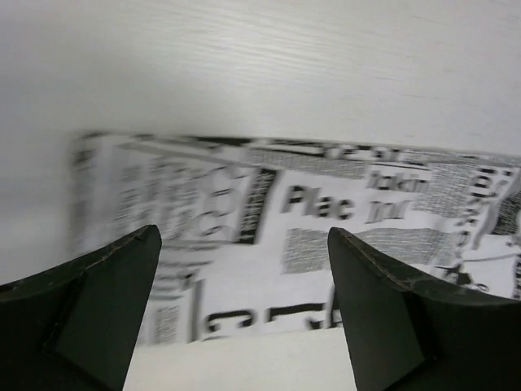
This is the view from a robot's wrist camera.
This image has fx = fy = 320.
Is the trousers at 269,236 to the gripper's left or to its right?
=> right
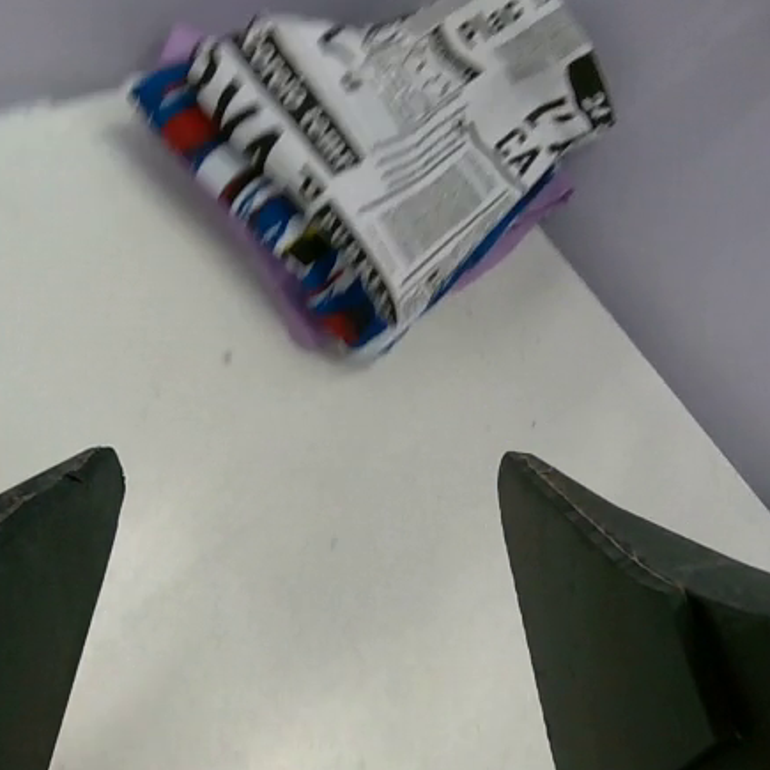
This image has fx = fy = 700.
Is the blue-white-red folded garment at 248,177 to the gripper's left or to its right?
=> left
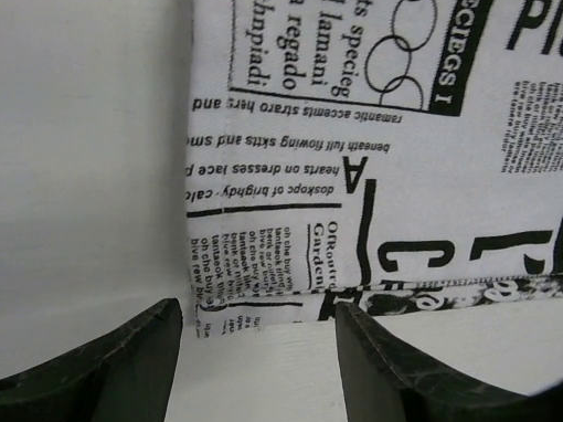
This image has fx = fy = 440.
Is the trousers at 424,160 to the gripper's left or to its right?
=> right
